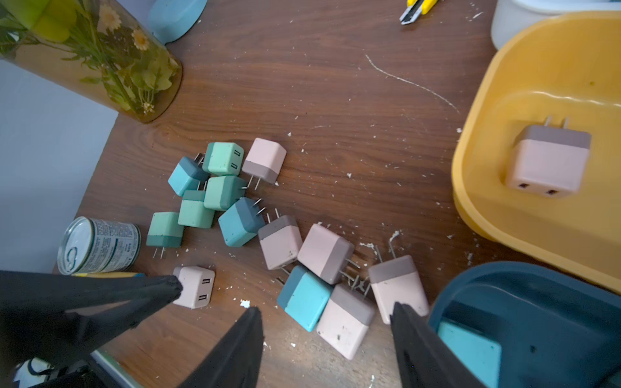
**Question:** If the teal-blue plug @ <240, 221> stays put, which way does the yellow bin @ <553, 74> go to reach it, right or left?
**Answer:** Left

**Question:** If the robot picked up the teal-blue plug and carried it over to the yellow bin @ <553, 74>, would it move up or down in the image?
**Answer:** Up

